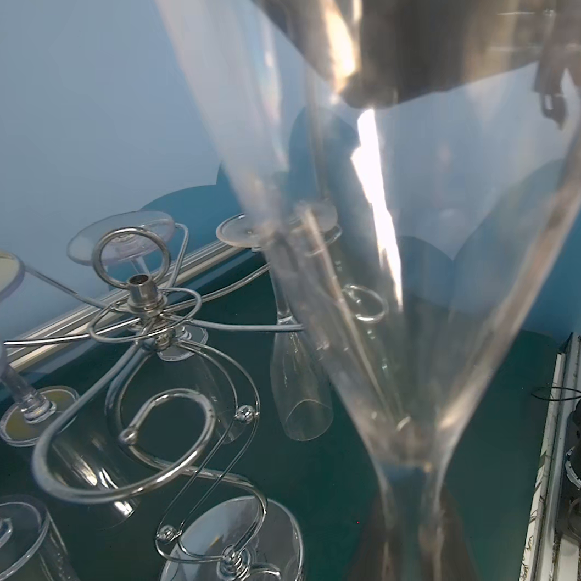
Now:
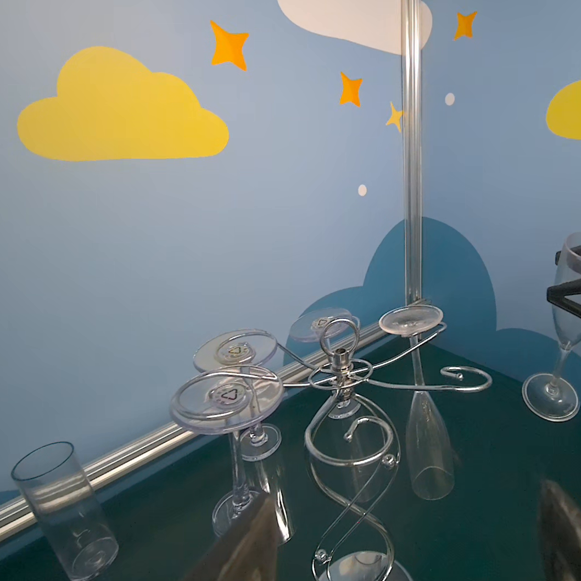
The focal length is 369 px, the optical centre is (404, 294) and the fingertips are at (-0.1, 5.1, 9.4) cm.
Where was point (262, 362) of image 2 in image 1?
out of view
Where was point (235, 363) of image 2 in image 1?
out of view
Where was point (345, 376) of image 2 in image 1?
[154, 317]
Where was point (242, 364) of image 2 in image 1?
out of view
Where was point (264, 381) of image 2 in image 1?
out of view
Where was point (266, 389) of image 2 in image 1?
out of view
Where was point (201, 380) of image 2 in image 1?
out of view
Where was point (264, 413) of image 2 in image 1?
out of view
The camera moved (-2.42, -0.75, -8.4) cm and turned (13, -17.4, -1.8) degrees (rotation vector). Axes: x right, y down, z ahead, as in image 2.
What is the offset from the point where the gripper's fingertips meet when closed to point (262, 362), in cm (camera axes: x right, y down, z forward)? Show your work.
Match in image 1: out of view, so can't triangulate
Estimated depth ≈ 31.8 cm
Right of the camera ≈ -12.2 cm
Down from the camera ≈ 5.4 cm
From the fingertips = (right, down, depth) - fingertips = (-12.2, 5.4, 31.8) - (-0.1, 5.1, 9.4) = (-12.1, 0.3, 22.4) cm
Between the fingers? no
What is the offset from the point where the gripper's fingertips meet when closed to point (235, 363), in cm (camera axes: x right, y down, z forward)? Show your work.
Match in image 1: out of view, so can't triangulate
Estimated depth ≈ 31.5 cm
Right of the camera ≈ -14.3 cm
Down from the camera ≈ 5.4 cm
From the fingertips = (right, down, depth) - fingertips = (-14.3, 5.4, 31.5) - (-0.1, 5.1, 9.4) = (-14.2, 0.3, 22.1) cm
Between the fingers? no
